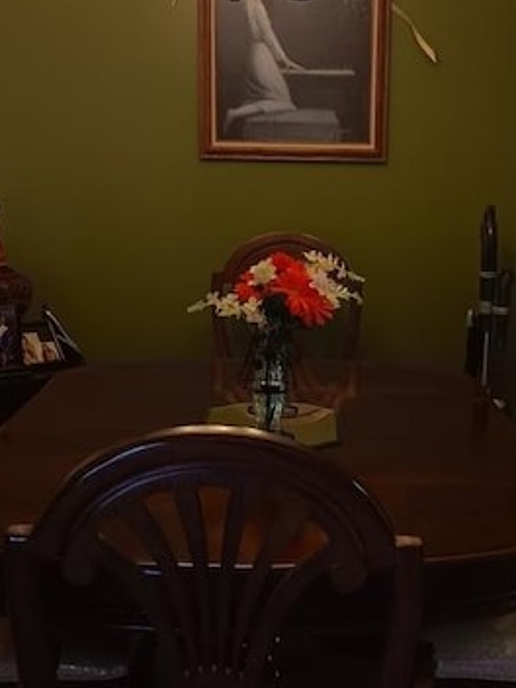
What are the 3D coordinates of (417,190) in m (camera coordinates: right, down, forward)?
(0.52, -0.49, 4.02)

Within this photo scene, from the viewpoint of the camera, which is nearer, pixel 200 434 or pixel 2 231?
pixel 200 434

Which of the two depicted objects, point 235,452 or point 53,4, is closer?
point 235,452

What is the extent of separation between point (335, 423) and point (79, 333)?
1.71m

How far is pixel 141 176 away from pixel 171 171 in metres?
0.10

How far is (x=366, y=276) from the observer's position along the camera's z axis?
4058 millimetres

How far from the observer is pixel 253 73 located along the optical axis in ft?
13.1

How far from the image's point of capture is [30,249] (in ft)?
13.4

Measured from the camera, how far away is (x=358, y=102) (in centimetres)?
398

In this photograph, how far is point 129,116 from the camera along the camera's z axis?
4.03 metres

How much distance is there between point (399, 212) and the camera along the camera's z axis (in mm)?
4029

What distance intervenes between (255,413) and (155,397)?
42 centimetres

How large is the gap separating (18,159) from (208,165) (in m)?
0.60

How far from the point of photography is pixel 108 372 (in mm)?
3119

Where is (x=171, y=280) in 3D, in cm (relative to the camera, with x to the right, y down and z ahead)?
(-28, -21, 411)

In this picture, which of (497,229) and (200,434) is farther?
(497,229)

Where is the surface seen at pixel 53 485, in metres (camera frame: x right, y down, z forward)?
(-0.35, 0.25, 2.18)

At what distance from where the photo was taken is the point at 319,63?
397 cm

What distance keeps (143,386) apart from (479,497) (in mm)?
1061

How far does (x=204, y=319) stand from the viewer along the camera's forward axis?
13.6ft

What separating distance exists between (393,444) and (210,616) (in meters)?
1.10
